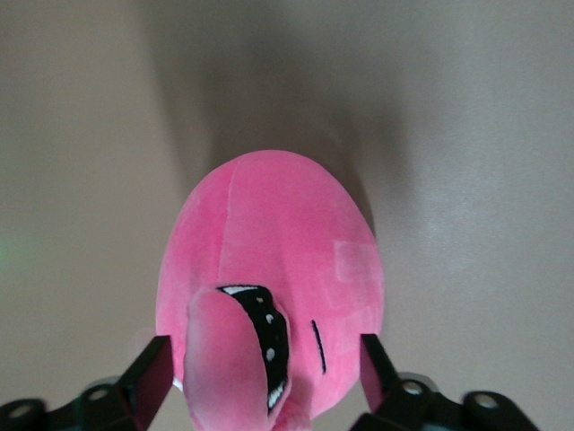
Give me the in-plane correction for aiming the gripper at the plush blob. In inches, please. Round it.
right: 0, up: 1

